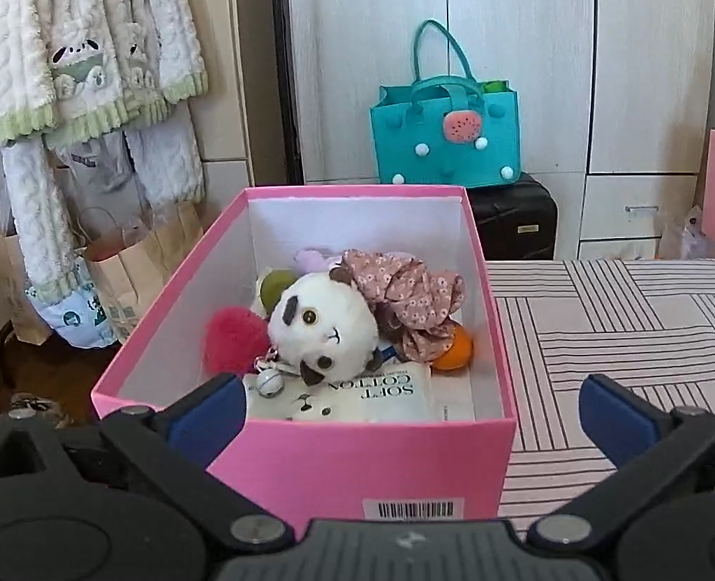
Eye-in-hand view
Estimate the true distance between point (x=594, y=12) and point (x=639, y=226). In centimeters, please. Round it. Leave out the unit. 59
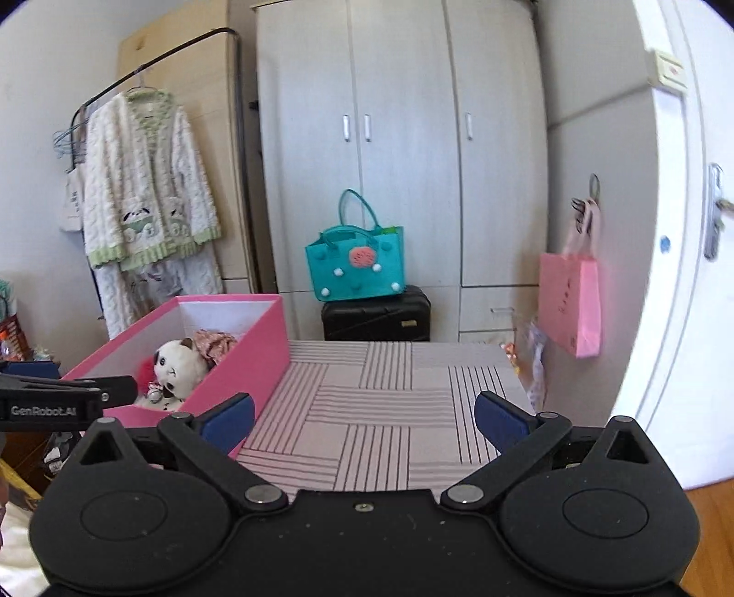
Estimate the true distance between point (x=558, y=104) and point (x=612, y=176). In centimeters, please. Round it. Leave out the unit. 46
